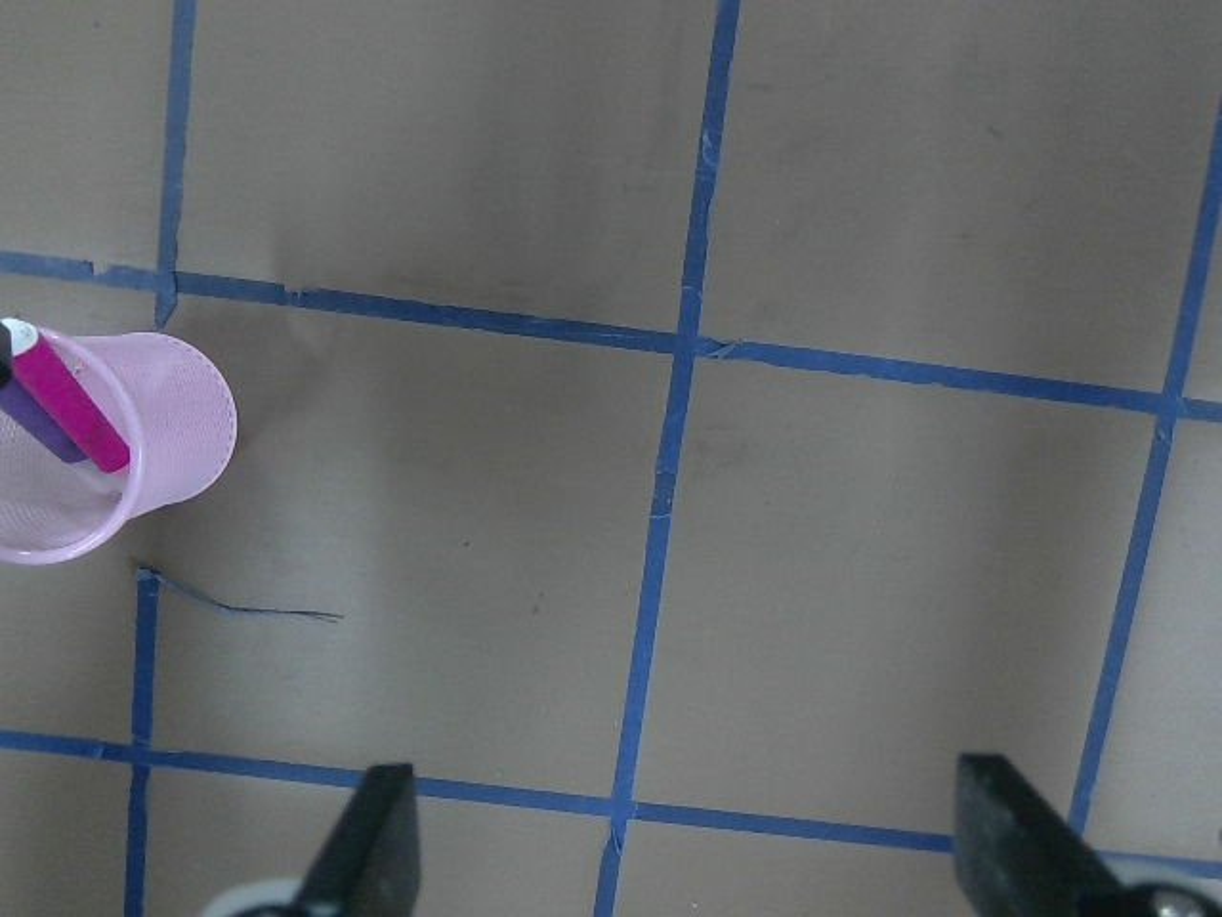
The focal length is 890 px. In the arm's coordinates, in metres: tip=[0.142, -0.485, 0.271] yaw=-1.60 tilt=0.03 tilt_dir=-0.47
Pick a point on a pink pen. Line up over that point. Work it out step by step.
Pink pen: pixel (41, 371)
Going straight down, the gripper lands at: (634, 526)
Error right in the picture ~ -0.212 m
Error up in the picture ~ 0.080 m
Picture right, in the arm's axes = (cos(yaw), sin(yaw)) = (cos(-1.60), sin(-1.60)) = (-0.029, -1.000)
Picture up, in the arm's axes = (-sin(yaw), cos(yaw)) = (1.000, -0.029)
Move = error right * picture right + error up * picture up = -0.212 * (-0.029, -1.000) + 0.080 * (1.000, -0.029) = (0.086, 0.210) m
Goal = tip + move = (0.142, -0.485) + (0.086, 0.210) = (0.228, -0.275) m
Length of the move = sqrt(0.086**2 + 0.210**2) = 0.227 m
Already lined up (within 0.02 m)? 0.227 >= 0.02, so no
